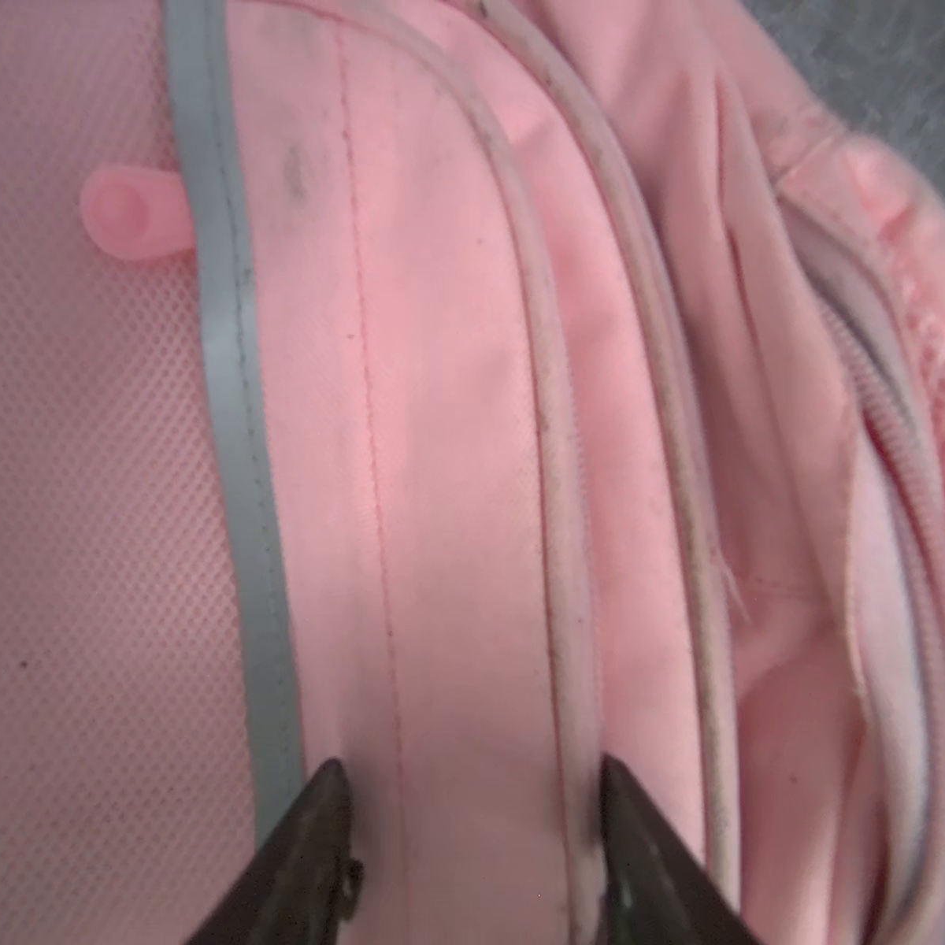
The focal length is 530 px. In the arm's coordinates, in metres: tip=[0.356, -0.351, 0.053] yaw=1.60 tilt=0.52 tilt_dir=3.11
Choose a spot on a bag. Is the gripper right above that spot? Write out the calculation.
Bag: at (398, 388)
Spot straight below the gripper: (470, 786)
Offset right in the picture ≈ -0.013 m
Offset up in the picture ≈ 0.065 m
Picture right, in the arm's axes = (cos(yaw), sin(yaw)) = (cos(1.60), sin(1.60)) = (-0.029, 1.000)
Picture up, in the arm's axes = (-sin(yaw), cos(yaw)) = (-1.000, -0.029)
Move = offset right · picture right + offset up · picture up = -0.013 · (-0.029, 1.000) + 0.065 · (-1.000, -0.029) = (-0.065, -0.015) m
New position = tip + move = (0.356, -0.351) + (-0.065, -0.015) = (0.291, -0.366) m
Length of the move = √((-0.065)² + (-0.015)²) = 0.067 m
Lined up (within 0.02 m)? 0.067 ≥ 0.02, so no
